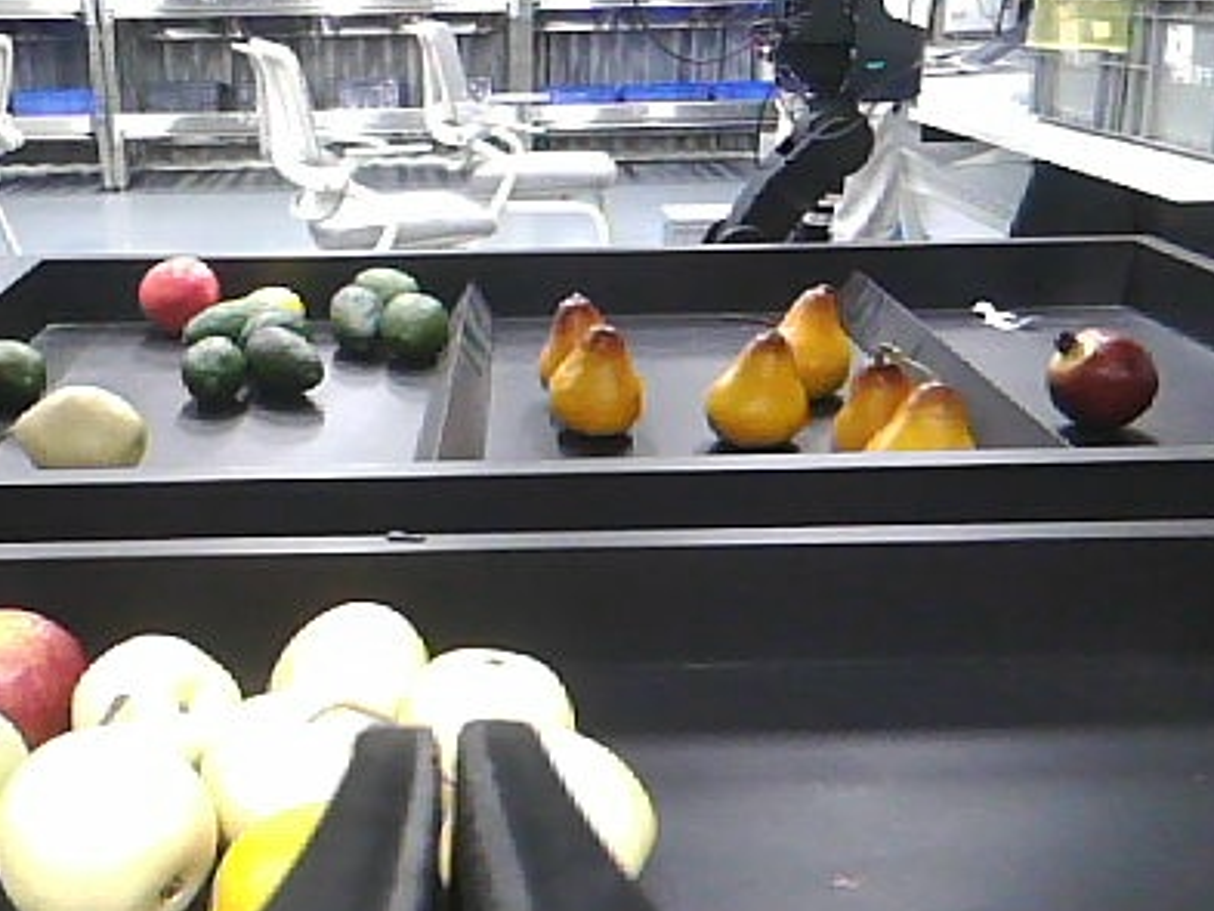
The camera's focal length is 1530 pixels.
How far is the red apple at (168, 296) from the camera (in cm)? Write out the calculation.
Actual size ≈ 7.7 cm
Opposite edges: (146, 316), (205, 266)
Apparent size = √((205 − 146)² + (316 − 266)²) = 77 px
Distance = focal length × actual size / apparent size = 1530 × 7.7 / 77 = 153.0 cm
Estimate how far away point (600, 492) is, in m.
0.925
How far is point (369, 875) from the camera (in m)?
0.091
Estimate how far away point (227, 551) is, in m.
0.821
